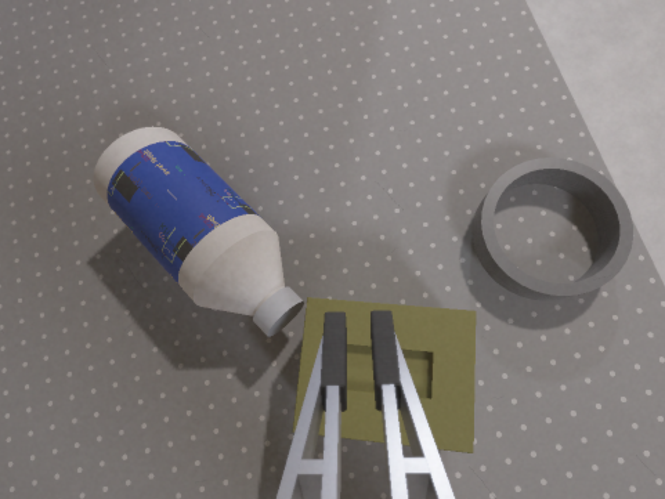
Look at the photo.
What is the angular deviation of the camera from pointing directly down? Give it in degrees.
16

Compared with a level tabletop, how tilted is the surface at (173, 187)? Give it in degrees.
15

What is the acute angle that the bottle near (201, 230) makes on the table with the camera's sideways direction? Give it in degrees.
45

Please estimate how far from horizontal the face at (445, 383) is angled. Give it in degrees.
0

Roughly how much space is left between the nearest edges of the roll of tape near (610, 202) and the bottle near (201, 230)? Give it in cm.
12.0

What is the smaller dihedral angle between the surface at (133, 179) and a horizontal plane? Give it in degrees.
9

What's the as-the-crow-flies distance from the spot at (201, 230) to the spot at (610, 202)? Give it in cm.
25.1

